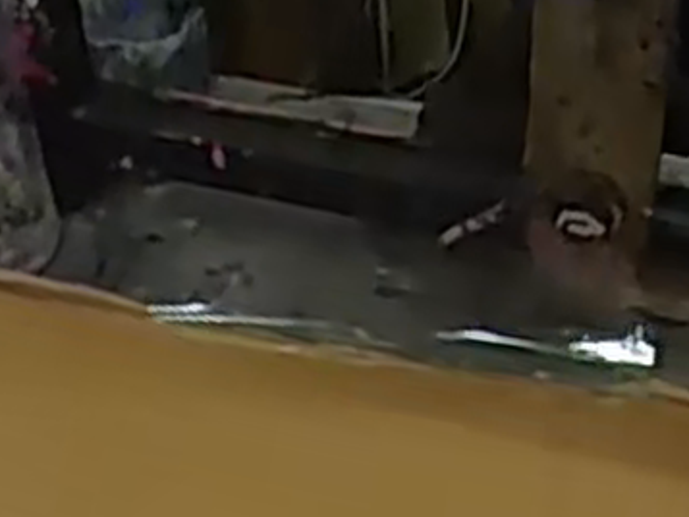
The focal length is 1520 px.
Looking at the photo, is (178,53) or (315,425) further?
(178,53)

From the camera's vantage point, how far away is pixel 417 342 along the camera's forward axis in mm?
648

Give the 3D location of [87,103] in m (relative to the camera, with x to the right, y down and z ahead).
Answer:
(-0.117, -0.071, 0.689)

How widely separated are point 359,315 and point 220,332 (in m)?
0.06

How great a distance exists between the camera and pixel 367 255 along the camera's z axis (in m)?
0.70

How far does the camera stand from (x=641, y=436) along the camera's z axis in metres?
0.60

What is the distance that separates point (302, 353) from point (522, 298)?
0.312 ft

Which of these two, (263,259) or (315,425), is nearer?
(315,425)

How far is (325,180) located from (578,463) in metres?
0.17

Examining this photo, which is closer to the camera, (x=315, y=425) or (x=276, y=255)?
(x=315, y=425)

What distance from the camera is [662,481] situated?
579 millimetres

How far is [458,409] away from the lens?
0.61m

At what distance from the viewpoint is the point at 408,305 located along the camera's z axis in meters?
0.66

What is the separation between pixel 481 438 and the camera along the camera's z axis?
59.7 centimetres

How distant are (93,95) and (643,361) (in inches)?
10.66

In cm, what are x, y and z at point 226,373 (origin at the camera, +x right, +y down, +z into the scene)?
(-4.8, 4.6, 61.6)

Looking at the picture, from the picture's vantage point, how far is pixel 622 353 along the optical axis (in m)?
0.64

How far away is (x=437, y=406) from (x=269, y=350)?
0.08 m

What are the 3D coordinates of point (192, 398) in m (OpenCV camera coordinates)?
(-0.060, 0.055, 0.598)

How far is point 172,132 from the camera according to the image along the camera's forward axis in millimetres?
680

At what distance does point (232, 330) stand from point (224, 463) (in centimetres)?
9.6
